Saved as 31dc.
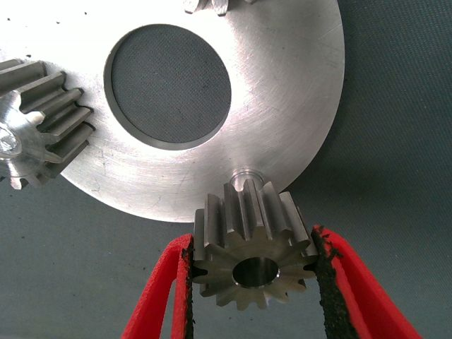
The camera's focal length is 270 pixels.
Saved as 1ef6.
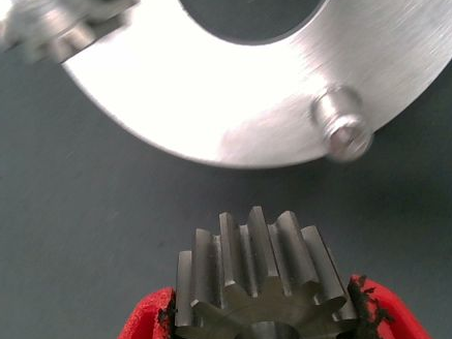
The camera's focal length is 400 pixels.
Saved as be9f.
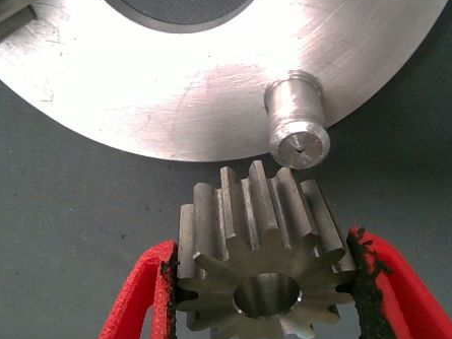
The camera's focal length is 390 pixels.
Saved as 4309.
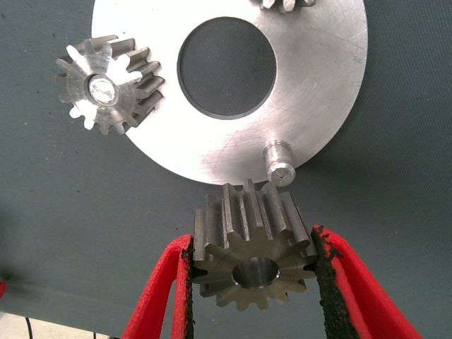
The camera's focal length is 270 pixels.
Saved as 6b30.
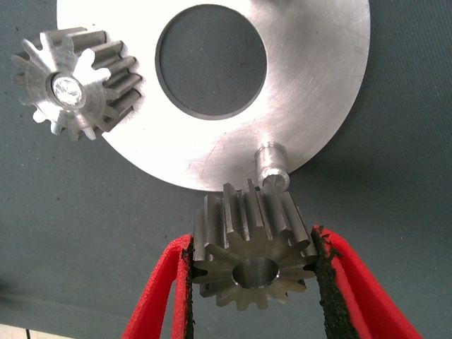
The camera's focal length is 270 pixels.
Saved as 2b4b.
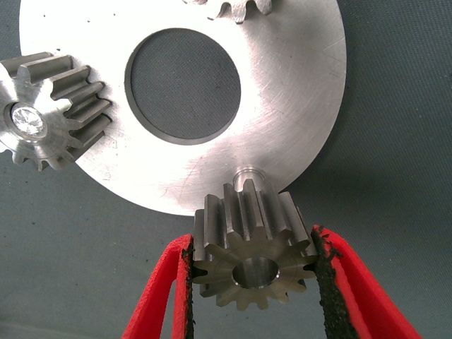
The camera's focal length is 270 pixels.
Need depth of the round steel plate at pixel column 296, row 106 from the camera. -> 12.0 cm
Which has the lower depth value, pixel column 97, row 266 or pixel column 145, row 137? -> pixel column 145, row 137
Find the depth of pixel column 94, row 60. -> 11.1 cm
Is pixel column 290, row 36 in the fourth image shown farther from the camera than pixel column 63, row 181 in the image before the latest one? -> no
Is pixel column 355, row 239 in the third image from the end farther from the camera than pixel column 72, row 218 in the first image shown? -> yes
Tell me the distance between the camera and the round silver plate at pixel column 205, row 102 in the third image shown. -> 11.5 cm
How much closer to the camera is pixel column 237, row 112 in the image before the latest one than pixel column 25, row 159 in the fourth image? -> 4.0 cm
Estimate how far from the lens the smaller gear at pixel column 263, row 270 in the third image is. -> 8.6 cm
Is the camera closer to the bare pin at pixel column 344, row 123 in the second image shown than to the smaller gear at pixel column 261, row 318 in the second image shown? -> no
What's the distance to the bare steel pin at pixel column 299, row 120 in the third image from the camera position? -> 9.3 cm
